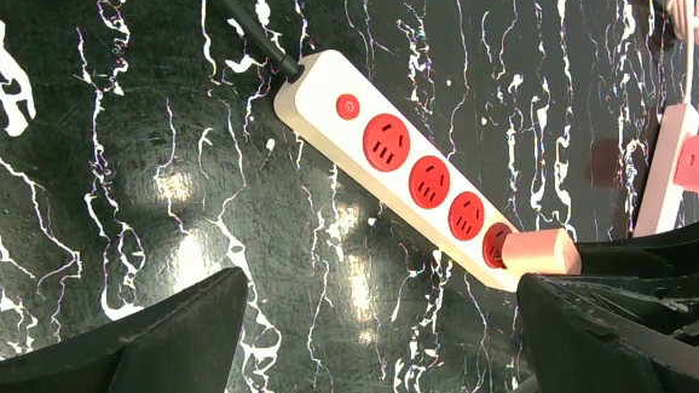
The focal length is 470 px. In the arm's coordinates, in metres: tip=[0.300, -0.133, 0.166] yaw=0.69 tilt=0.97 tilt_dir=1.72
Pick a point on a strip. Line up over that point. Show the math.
Strip: pixel (411, 181)
Going straight down, the gripper lands at: (223, 237)
Offset right in the image ~ 0.115 m
Offset up in the image ~ 0.033 m
Image right, in the arm's axes = (cos(yaw), sin(yaw)) = (cos(0.69), sin(0.69)) = (0.771, 0.637)
Image up, in the arm's axes = (-sin(yaw), cos(yaw)) = (-0.637, 0.771)
Move = offset right * image right + offset up * image up = 0.115 * (0.771, 0.637) + 0.033 * (-0.637, 0.771) = (0.068, 0.099) m
Goal = tip + move = (0.300, -0.133) + (0.068, 0.099) = (0.368, -0.034) m
Length of the move = sqrt(0.068**2 + 0.099**2) = 0.120 m
Lined up before the move (within 0.02 m)? 0.120 >= 0.02, so no
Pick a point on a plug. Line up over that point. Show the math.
Plug: pixel (538, 255)
Going straight down, the gripper lands at: (223, 237)
Offset right in the image ~ 0.194 m
Offset up in the image ~ -0.018 m
Image right, in the arm's axes = (cos(yaw), sin(yaw)) = (cos(0.69), sin(0.69)) = (0.771, 0.637)
Image up, in the arm's axes = (-sin(yaw), cos(yaw)) = (-0.637, 0.771)
Move = offset right * image right + offset up * image up = 0.194 * (0.771, 0.637) + (-0.018) * (-0.637, 0.771) = (0.161, 0.110) m
Goal = tip + move = (0.300, -0.133) + (0.161, 0.110) = (0.461, -0.023) m
Length of the move = sqrt(0.161**2 + 0.110**2) = 0.195 m
Lined up before the move (within 0.02 m)? 0.195 >= 0.02, so no
